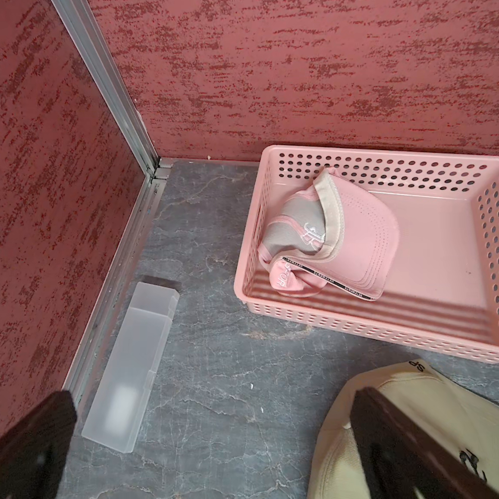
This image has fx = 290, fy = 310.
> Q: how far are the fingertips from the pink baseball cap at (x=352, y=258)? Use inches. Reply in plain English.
From the end effector fingertips to the pink baseball cap it is 16 in.
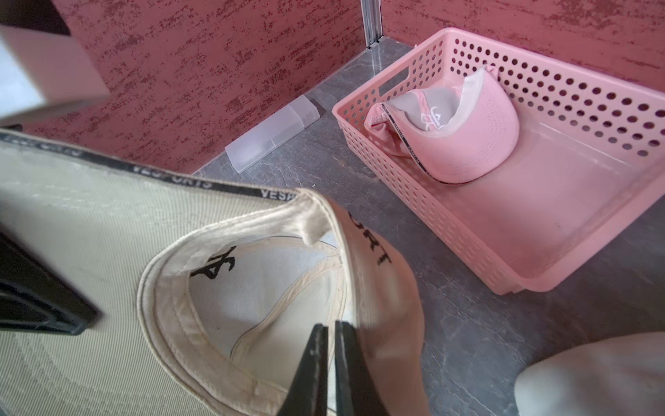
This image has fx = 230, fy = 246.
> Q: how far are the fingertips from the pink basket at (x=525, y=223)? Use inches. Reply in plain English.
From the end effector fingertips to the pink basket it is 13 in.
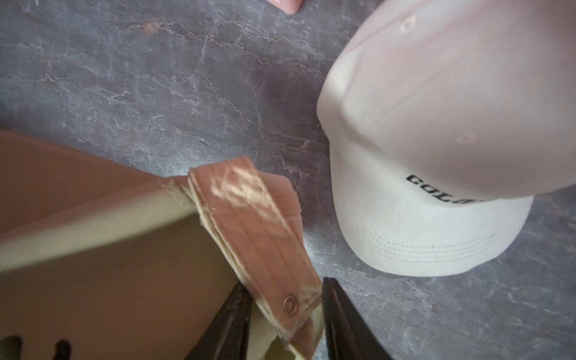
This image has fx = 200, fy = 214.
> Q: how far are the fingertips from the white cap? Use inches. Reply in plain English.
From the end effector fingertips to the white cap it is 4 in.
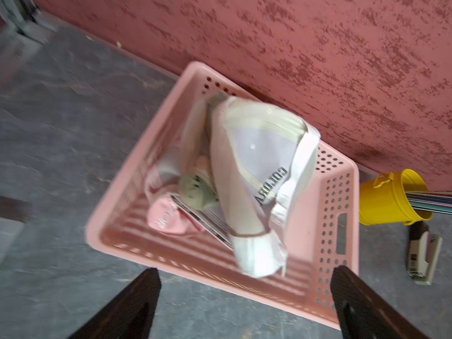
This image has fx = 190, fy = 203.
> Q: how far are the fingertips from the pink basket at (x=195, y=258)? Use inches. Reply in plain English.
From the end effector fingertips to the pink basket it is 8 in.
